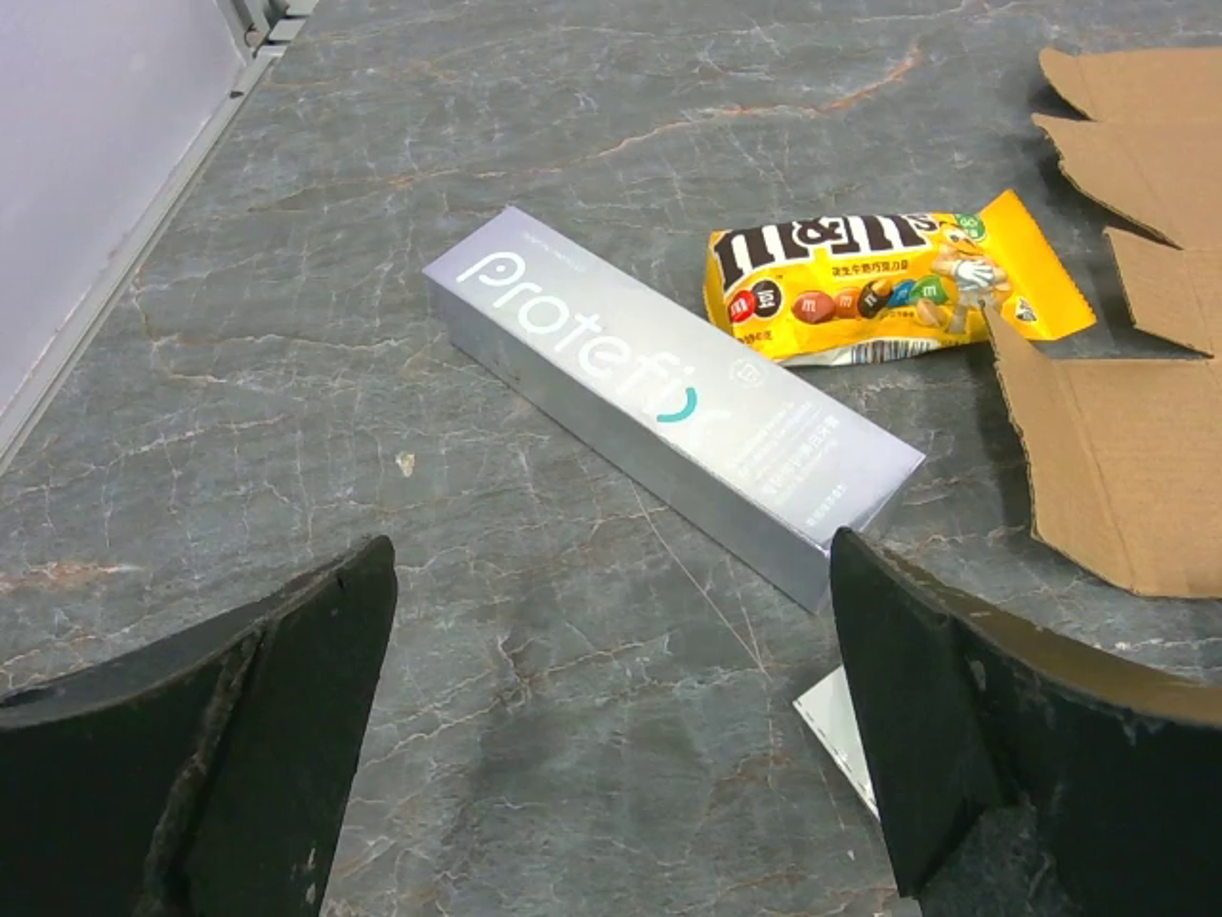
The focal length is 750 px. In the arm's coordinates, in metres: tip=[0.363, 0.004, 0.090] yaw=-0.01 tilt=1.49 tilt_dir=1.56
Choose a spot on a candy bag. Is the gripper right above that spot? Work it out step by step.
Candy bag: pixel (888, 283)
Going straight down, the gripper lands at: (634, 687)
Gap right in the picture ~ 0.091 m
Gap up in the picture ~ 0.124 m
Picture right, in the arm's axes = (cos(yaw), sin(yaw)) = (cos(-0.01), sin(-0.01)) = (1.000, -0.010)
Picture up, in the arm's axes = (-sin(yaw), cos(yaw)) = (0.010, 1.000)
Move = gap right * picture right + gap up * picture up = 0.091 * (1.000, -0.010) + 0.124 * (0.010, 1.000) = (0.092, 0.123) m
Target = tip + move = (0.363, 0.004) + (0.092, 0.123) = (0.455, 0.127) m
Distance to move = sqrt(0.092**2 + 0.123**2) = 0.154 m
Lined up (within 0.02 m)? 0.154 >= 0.02, so no
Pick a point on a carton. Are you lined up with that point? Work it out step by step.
Carton: pixel (669, 425)
Going straight down, the gripper lands at: (634, 687)
Gap right in the picture ~ 0.014 m
Gap up in the picture ~ 0.062 m
Picture right, in the arm's axes = (cos(yaw), sin(yaw)) = (cos(-0.01), sin(-0.01)) = (1.000, -0.010)
Picture up, in the arm's axes = (-sin(yaw), cos(yaw)) = (0.010, 1.000)
Move = gap right * picture right + gap up * picture up = 0.014 * (1.000, -0.010) + 0.062 * (0.010, 1.000) = (0.015, 0.062) m
Target = tip + move = (0.363, 0.004) + (0.015, 0.062) = (0.378, 0.066) m
Distance to move = sqrt(0.015**2 + 0.062**2) = 0.064 m
Lined up (within 0.02 m)? 0.064 >= 0.02, so no
